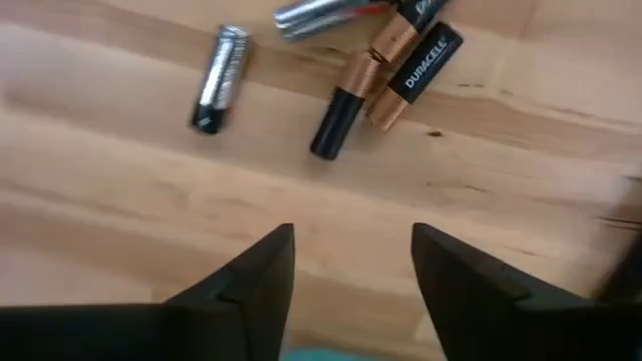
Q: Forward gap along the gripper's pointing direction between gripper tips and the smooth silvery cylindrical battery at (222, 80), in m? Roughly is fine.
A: 0.05
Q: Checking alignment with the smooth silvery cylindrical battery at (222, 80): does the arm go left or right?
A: left
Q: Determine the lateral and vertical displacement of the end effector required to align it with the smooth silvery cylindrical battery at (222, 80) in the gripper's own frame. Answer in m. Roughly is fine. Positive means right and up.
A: -0.06, 0.05
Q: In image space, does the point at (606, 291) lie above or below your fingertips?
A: below
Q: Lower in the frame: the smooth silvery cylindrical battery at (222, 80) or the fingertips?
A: the fingertips
